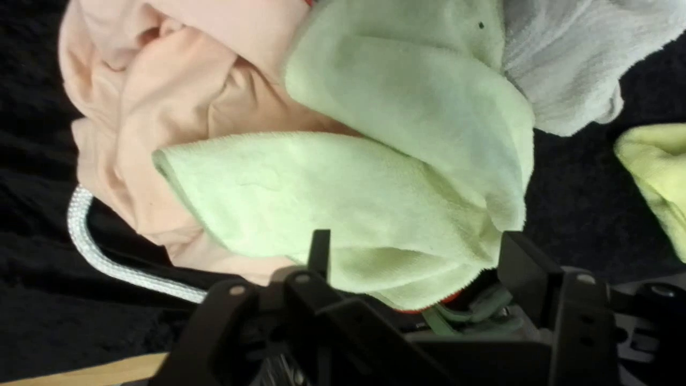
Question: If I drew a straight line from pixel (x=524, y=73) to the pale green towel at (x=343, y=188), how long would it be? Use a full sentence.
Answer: The direct distance between pixel (x=524, y=73) and the pale green towel at (x=343, y=188) works out to 140 millimeters.

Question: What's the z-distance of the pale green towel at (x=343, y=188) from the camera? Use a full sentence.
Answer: The pale green towel at (x=343, y=188) lies at roughly 265 millimeters from the camera.

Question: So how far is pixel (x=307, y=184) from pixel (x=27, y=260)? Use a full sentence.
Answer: The real-world distance between pixel (x=307, y=184) and pixel (x=27, y=260) is approximately 287 millimeters.

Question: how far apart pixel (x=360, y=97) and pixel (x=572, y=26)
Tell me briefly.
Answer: Pixel (x=360, y=97) and pixel (x=572, y=26) are 133 millimeters apart.

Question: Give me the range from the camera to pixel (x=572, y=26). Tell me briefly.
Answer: Pixel (x=572, y=26) lies at roughly 235 millimeters from the camera.

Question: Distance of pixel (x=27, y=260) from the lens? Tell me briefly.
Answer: Pixel (x=27, y=260) appears at a camera distance of 357 millimeters.

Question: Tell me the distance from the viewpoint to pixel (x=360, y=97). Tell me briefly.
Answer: Measured from the camera, pixel (x=360, y=97) is 234 millimeters away.

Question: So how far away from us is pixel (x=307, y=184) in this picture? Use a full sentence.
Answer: Seen from the camera, pixel (x=307, y=184) lies at a depth of 264 millimeters.

